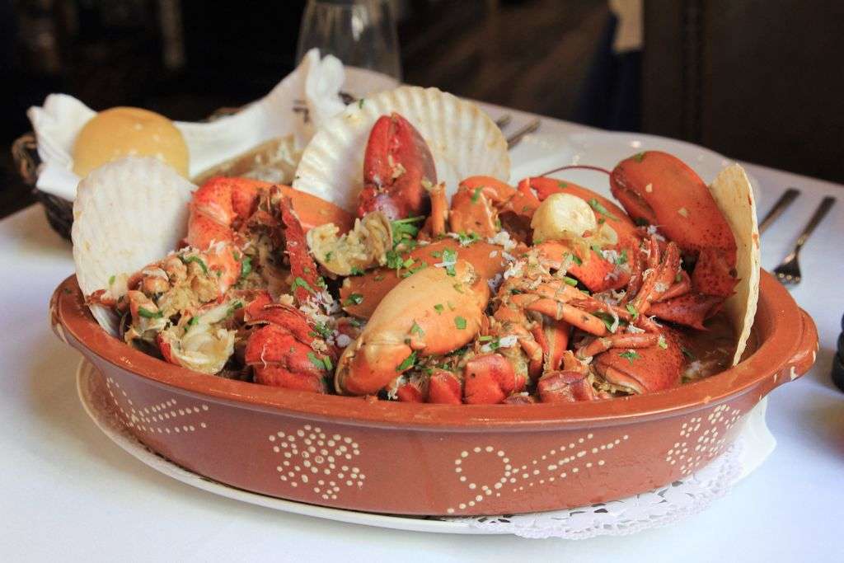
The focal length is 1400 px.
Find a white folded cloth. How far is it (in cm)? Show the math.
Location: (219, 133)
Endpoints: (39, 152), (396, 84)
Apparent size = sqrt((396 - 39)**2 + (152 - 84)**2) = 363 px
Actual size ~ 25.6 cm
Distance = focal length * actual size / apparent size = 1400 * 25.6 / 363 = 98.7 cm
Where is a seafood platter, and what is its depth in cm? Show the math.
Location: (429, 317)
Endpoints: (50, 306), (813, 335)
Apparent size = sqrt((813 - 50)**2 + (335 - 306)**2) = 764 px
Actual size ~ 37.3 cm
Distance = focal length * actual size / apparent size = 1400 * 37.3 / 764 = 68.4 cm
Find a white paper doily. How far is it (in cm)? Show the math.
Location: (527, 527)
Endpoints: (86, 411), (755, 466)
Apparent size = sqrt((755 - 86)**2 + (466 - 411)**2) = 671 px
Actual size ~ 31.2 cm
Distance = focal length * actual size / apparent size = 1400 * 31.2 / 671 = 65.1 cm
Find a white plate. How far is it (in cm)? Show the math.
Location: (606, 156)
Endpoints: (510, 156), (758, 183)
Apparent size = sqrt((758 - 510)**2 + (183 - 156)**2) = 249 px
Actual size ~ 17.9 cm
Distance = focal length * actual size / apparent size = 1400 * 17.9 / 249 = 100.6 cm
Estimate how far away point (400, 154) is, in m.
0.77
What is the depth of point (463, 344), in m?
0.67
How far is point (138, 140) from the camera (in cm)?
92.2
